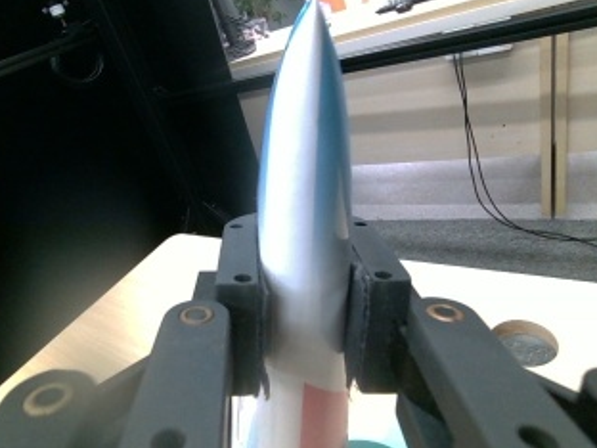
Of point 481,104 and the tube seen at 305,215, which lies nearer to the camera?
the tube seen at 305,215
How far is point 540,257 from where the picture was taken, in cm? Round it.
approximately 142 cm
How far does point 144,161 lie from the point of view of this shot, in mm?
approximately 1643 mm
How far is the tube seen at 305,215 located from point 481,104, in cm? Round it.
approximately 147 cm
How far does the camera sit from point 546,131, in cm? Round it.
approximately 135 cm
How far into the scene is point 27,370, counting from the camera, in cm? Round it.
approximately 52 cm
